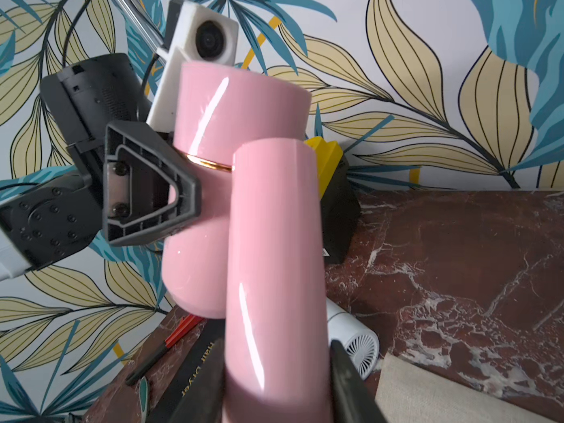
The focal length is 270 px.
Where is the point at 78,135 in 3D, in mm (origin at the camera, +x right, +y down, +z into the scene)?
(-168, -59, 219)

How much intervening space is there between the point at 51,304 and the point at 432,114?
85.8cm

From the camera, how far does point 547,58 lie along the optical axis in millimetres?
322

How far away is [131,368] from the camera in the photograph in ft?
2.090

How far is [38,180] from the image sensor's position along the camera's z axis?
585 mm

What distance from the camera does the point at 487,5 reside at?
32.0 centimetres

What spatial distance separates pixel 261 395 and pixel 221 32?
18.4 cm

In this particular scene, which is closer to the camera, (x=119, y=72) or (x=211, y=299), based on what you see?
(x=211, y=299)

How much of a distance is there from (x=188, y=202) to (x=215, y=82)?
0.050 meters

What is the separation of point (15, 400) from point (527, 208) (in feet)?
3.323

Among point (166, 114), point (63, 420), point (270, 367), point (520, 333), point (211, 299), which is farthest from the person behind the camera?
point (63, 420)

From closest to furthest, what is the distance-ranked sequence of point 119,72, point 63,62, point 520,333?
point 119,72 < point 520,333 < point 63,62

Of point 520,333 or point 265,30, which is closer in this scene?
point 520,333

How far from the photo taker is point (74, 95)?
20.8 cm

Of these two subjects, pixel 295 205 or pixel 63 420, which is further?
pixel 63 420

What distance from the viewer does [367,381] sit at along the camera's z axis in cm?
35.3

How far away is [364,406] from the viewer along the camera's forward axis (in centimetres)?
6.9

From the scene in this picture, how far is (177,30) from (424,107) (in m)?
0.413

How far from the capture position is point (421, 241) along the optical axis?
0.447 metres

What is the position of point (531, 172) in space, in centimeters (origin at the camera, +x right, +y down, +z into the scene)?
(37.2, -5.5, 41.4)

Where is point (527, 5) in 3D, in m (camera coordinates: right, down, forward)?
(0.275, -0.215, 0.301)

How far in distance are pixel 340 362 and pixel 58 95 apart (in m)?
0.262

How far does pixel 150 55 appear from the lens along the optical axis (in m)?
0.717
